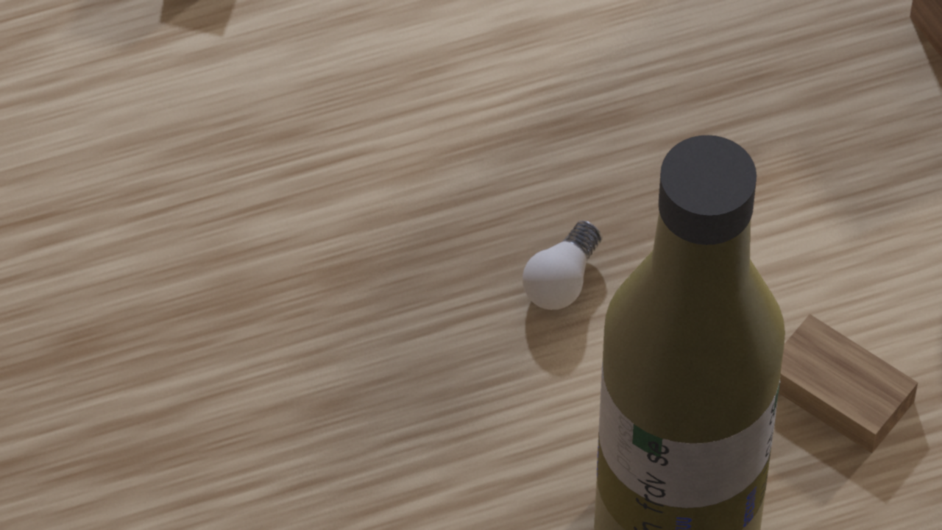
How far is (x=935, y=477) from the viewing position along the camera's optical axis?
1.392 metres

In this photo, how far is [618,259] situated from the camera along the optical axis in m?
1.443

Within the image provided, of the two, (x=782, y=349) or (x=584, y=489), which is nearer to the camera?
(x=782, y=349)

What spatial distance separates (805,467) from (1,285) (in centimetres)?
30.9

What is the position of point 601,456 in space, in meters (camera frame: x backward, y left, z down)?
(-1.321, -0.045, 0.066)

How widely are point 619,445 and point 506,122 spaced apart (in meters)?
0.220

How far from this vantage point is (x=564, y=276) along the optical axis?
55.67 inches

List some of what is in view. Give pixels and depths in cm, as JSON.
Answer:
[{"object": "block", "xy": [843, 383], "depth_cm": 139.7}, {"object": "bulb", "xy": [561, 268], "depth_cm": 141.4}]

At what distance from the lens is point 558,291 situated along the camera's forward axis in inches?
55.68

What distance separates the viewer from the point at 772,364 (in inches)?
49.37

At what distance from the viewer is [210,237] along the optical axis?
144.8 cm

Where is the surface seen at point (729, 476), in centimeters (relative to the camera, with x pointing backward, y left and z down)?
(-129.3, -8.8, 7.2)

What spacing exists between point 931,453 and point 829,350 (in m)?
0.053

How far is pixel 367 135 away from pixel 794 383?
0.199m

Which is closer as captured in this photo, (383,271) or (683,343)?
(683,343)

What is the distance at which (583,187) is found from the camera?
1460mm

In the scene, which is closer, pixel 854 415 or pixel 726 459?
pixel 726 459

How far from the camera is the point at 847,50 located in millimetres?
1494
